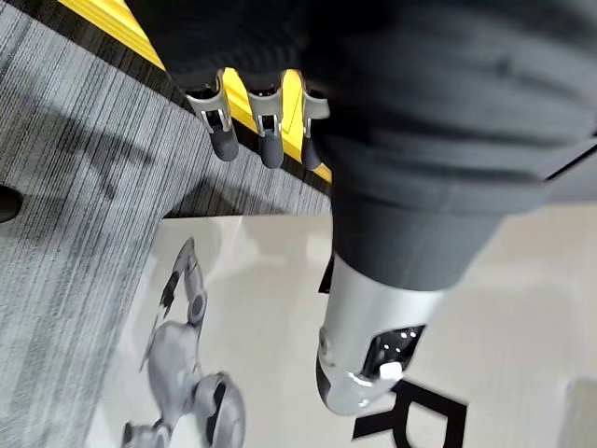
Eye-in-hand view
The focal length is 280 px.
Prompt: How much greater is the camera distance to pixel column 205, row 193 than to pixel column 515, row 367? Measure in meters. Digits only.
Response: 0.50

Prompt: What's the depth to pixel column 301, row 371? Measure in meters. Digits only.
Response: 0.22

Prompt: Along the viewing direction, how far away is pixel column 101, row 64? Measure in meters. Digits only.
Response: 0.51

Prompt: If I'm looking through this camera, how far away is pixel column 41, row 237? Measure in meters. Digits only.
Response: 0.45

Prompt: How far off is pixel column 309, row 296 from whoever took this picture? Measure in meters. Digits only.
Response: 0.24

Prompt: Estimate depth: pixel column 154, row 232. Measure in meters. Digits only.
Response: 0.57

